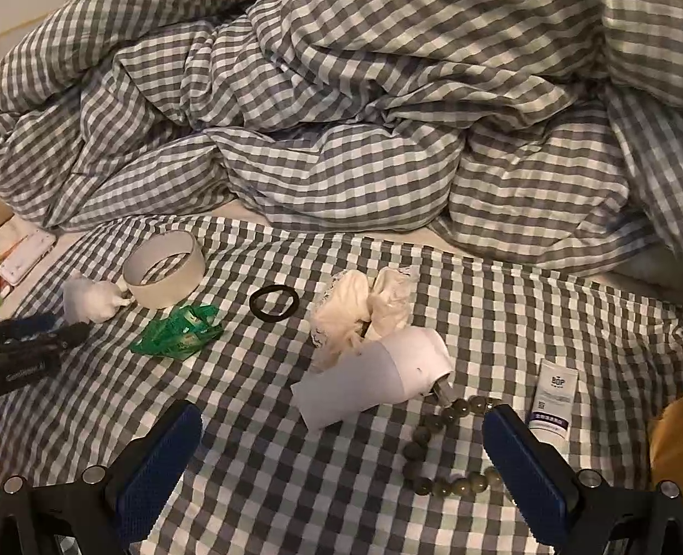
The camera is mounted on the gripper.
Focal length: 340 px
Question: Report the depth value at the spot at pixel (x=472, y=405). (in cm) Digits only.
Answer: 20.6

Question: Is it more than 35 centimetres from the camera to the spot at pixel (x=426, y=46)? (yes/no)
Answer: No.

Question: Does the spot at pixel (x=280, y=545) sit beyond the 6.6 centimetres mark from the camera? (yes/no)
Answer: Yes.

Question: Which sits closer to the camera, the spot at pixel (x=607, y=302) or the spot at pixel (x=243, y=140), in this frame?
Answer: spot at pixel (x=607, y=302)

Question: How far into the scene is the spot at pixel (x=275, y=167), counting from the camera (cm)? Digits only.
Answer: 33.3

